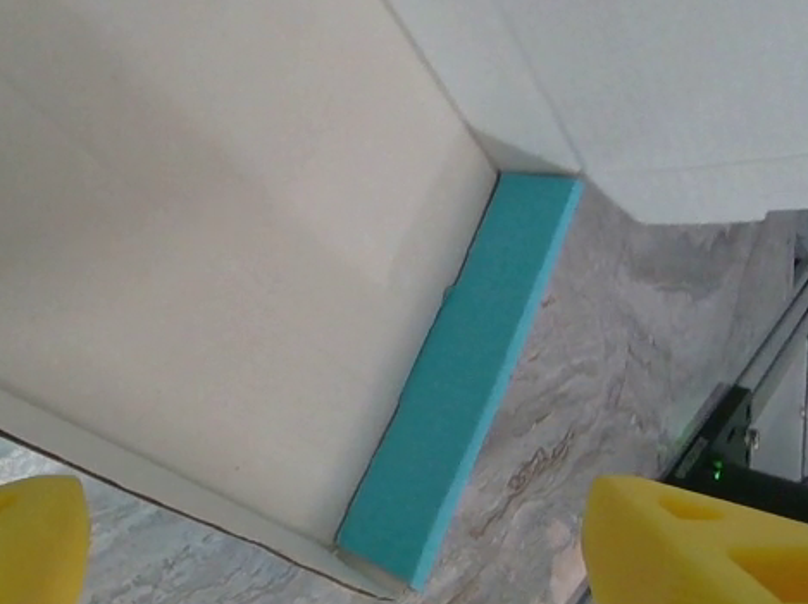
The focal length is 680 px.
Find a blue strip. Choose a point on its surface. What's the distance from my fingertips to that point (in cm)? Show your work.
Where the fingertips would meet: at (334, 513), depth ~ 9.3 cm
Blue strip: at (395, 523), depth ~ 18.1 cm
Ahead = object depth - fingertip depth = 18.1 - 9.3 = 8.8 cm
Right of the fingertips ~ 1.7 cm
Down from the fingertips ~ 3.6 cm
Straight-line distance = sqrt(ahead**2 + right**2 + down**2) = sqrt(8.8**2 + 1.7**2 + 3.6**2) = 9.7 cm
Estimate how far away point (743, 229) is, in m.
0.43
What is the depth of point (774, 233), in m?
0.49
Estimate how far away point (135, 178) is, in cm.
13.5
